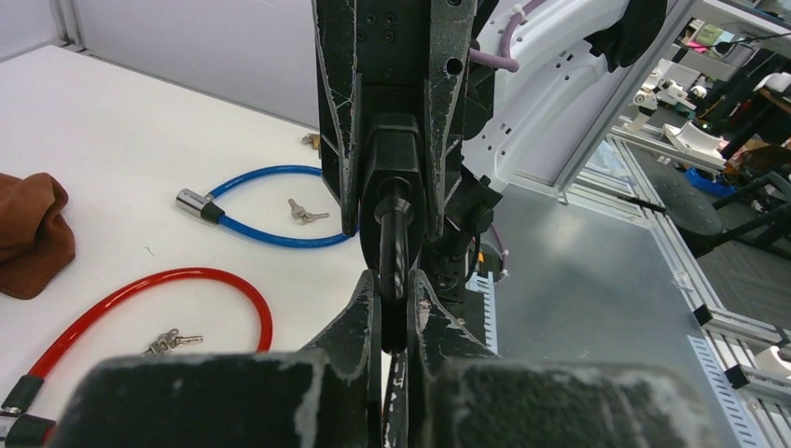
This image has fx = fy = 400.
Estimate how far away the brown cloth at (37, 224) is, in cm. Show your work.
Physical size ~ 12.7 cm
Endpoints: (37, 174), (37, 295)
Size in pixels = 295 - 174 = 121 px
Distance = focal length * physical size / size in pixels = 400 * 12.7 / 121 = 42.0 cm
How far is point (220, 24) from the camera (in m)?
0.734
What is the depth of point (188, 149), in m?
0.615
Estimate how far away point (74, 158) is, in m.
0.539
